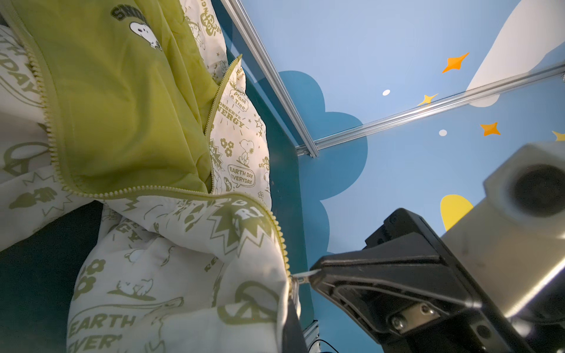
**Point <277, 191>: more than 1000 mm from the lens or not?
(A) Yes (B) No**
(B)

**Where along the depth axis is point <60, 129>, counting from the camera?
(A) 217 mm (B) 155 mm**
(B)

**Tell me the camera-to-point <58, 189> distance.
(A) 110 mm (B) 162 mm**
(B)

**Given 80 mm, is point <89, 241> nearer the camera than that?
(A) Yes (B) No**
(B)

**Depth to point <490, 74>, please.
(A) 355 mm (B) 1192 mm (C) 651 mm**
(C)

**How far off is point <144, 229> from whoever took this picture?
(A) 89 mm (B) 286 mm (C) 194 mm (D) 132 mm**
(C)

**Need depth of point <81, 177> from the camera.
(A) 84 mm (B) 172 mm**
(B)

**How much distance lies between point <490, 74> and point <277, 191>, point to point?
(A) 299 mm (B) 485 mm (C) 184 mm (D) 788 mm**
(D)

